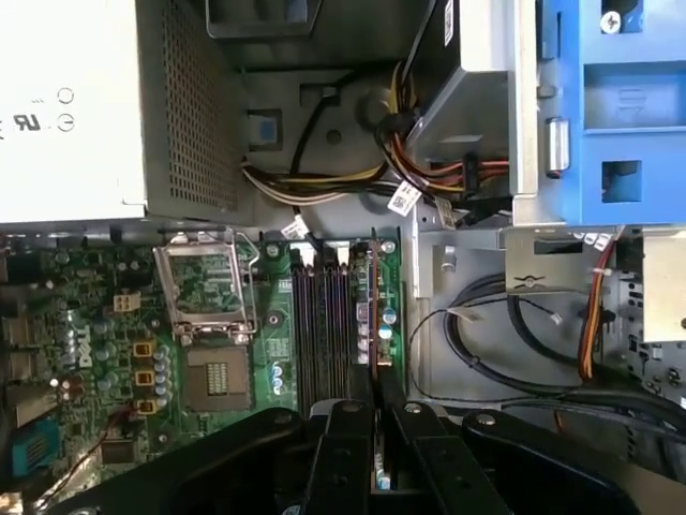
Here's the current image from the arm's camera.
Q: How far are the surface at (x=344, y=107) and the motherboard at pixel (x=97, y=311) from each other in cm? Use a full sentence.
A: The surface at (x=344, y=107) and the motherboard at pixel (x=97, y=311) are 20.4 cm apart.
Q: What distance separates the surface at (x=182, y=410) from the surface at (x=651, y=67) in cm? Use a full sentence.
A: The vector from the surface at (x=182, y=410) to the surface at (x=651, y=67) has a length of 28.5 cm.
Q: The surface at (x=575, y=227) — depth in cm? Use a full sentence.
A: The surface at (x=575, y=227) appears at a camera distance of 12.0 cm.
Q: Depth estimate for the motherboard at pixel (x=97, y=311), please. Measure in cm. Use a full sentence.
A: The camera depth at the motherboard at pixel (x=97, y=311) is 26.6 cm.
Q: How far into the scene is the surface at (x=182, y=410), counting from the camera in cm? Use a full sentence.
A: In camera coordinates, the surface at (x=182, y=410) has a depth of 27.1 cm.
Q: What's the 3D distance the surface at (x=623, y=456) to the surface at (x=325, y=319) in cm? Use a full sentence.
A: The direct distance between the surface at (x=623, y=456) and the surface at (x=325, y=319) works out to 22.4 cm.
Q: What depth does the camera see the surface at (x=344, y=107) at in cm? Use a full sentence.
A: The surface at (x=344, y=107) is at a depth of 27.0 cm.
